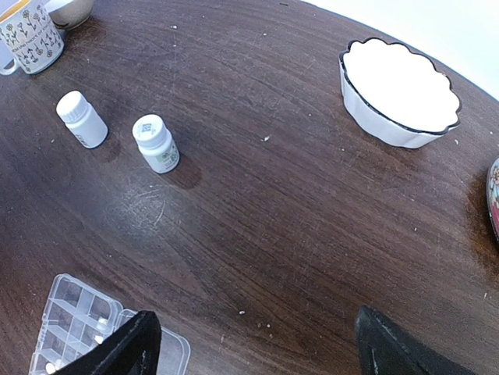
Input: If this photo were mirrored left to right, would the scalloped white bowl at <398, 98> end up on the left half?
Output: yes
Input: To drag the small white bottle at <154, 141> away from the centre of the photo, which way should it be pulled, left or right?
Output: left
Input: If I tell the robot to shift its gripper leftward in the camera frame, will that help it reach the small white bottle at <154, 141>?
Output: yes
Input: In a per-half count of items, which half's total, right or left, does the scalloped white bowl at <398, 98> add to?
Output: right
